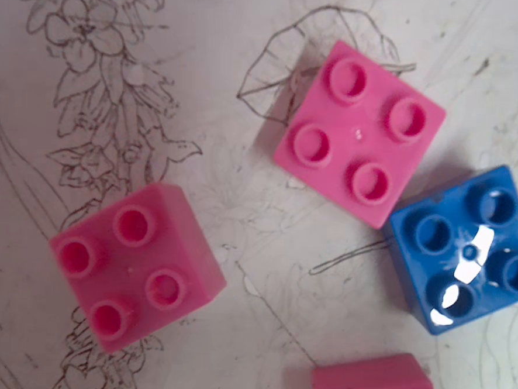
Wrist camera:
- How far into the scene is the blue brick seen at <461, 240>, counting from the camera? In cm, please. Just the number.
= 9.7
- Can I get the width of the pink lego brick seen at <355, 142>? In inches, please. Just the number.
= 1.2
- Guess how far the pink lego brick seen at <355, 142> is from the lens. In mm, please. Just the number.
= 96
